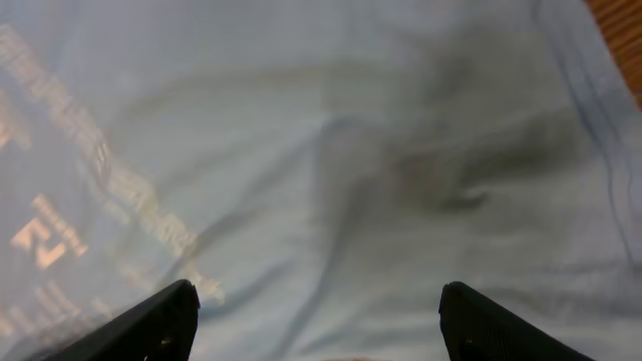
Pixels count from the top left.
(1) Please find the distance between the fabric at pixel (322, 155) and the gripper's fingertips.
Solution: The gap is 9.8 cm.
